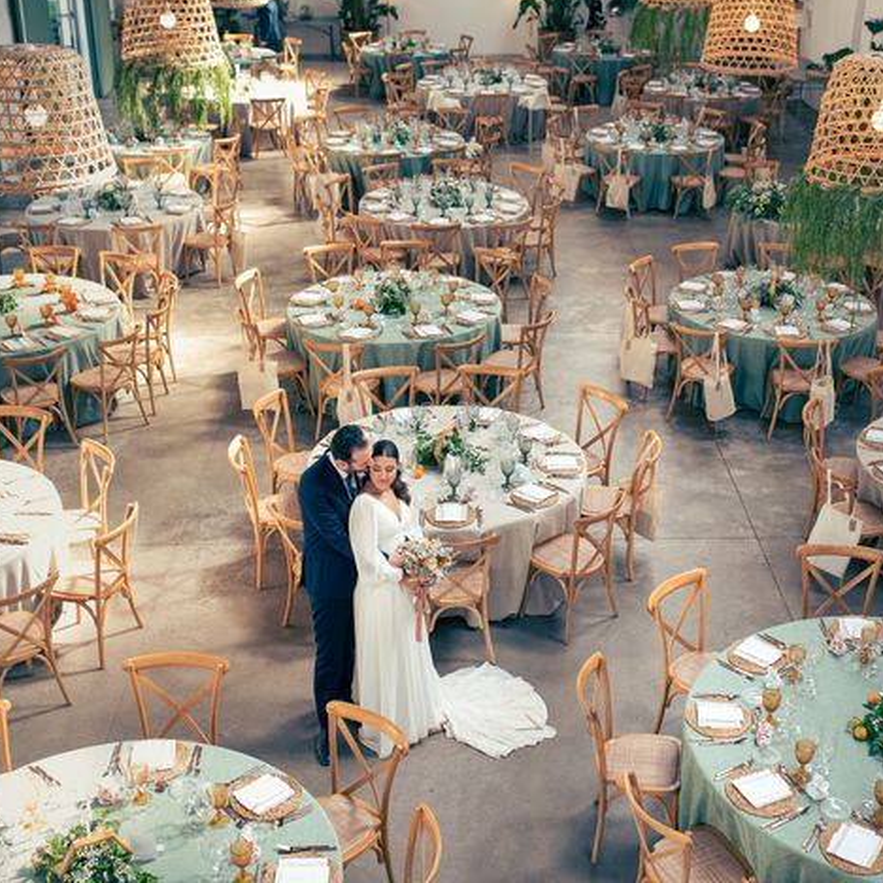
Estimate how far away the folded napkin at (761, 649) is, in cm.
664.1
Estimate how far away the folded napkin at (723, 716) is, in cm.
619.5
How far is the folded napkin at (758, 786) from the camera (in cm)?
573.4
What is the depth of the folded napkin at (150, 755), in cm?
581.6
